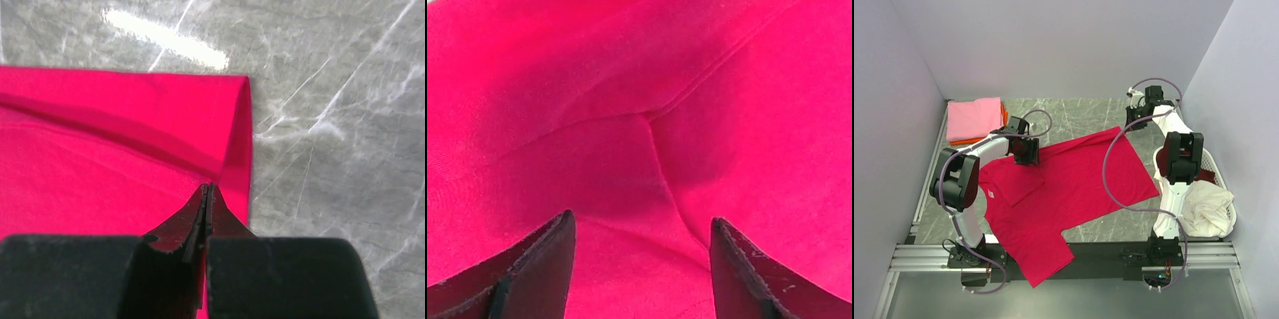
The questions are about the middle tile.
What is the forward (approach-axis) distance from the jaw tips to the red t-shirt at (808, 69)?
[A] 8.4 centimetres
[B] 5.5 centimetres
[B]
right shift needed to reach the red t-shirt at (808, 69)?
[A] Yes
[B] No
[A]
